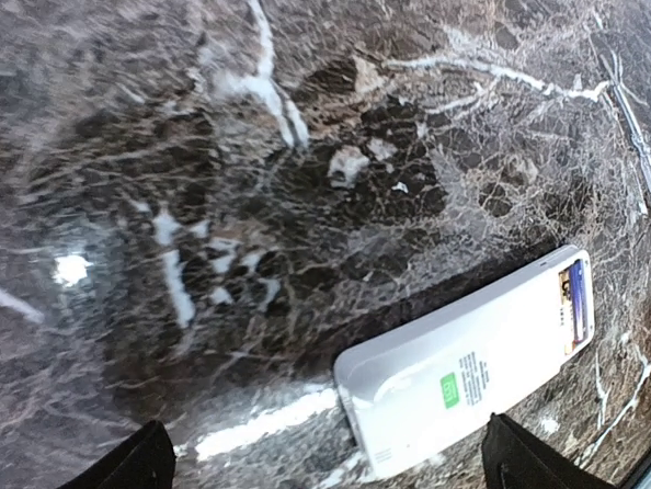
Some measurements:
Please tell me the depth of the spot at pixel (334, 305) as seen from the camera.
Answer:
Approx. 133 millimeters.
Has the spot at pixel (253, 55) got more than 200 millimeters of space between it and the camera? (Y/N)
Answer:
N.
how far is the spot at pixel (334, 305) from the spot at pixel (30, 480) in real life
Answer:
Approx. 151 millimeters.
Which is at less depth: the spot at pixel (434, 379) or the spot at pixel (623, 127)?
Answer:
The spot at pixel (434, 379).
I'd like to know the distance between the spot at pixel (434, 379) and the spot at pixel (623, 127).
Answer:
Approx. 207 millimeters.
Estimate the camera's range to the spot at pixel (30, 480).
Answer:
Approx. 101 millimeters.
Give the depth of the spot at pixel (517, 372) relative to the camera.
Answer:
Approx. 140 millimeters.
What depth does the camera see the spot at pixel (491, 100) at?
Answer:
Approx. 150 millimeters.
